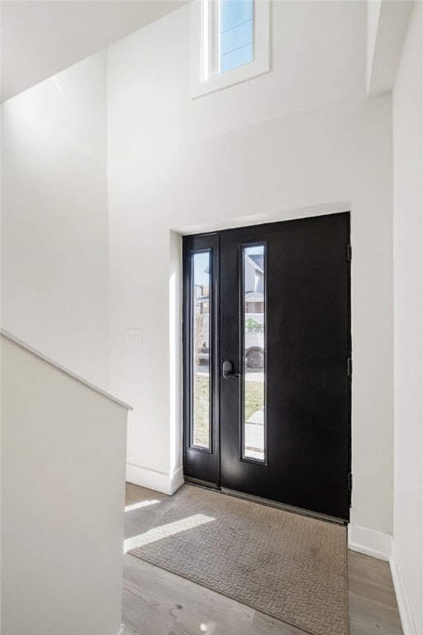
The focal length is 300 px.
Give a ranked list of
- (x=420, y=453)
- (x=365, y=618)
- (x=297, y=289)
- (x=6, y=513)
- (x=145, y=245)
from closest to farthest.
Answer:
1. (x=6, y=513)
2. (x=420, y=453)
3. (x=365, y=618)
4. (x=297, y=289)
5. (x=145, y=245)

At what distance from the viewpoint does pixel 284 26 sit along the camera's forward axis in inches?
78.5

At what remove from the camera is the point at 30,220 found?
204 cm

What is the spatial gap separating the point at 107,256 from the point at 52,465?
2.03m

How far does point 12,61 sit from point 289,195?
1.62m

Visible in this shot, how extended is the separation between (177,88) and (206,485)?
3.18 meters

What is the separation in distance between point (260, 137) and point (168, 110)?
85 cm

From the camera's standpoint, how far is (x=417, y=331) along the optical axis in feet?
4.04

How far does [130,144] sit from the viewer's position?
2.55 metres

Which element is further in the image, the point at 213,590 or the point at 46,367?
the point at 213,590

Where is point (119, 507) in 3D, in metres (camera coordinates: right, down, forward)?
(-0.38, 0.77, 1.23)

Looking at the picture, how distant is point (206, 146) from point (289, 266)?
1.09 m

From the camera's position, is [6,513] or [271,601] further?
[271,601]

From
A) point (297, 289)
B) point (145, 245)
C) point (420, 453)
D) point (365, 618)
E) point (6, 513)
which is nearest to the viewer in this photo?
point (6, 513)

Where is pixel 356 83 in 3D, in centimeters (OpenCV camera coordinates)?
(87, -140, 181)

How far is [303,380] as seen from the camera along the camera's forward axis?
209 cm

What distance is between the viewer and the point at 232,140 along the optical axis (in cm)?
215

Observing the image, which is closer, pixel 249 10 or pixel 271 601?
pixel 271 601

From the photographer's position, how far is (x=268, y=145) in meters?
2.04

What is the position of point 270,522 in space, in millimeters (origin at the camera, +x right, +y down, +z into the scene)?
(397, 1375, 2025)

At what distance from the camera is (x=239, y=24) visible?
2.25 metres

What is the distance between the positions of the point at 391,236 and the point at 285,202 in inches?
26.3

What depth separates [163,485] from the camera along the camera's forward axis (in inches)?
94.0
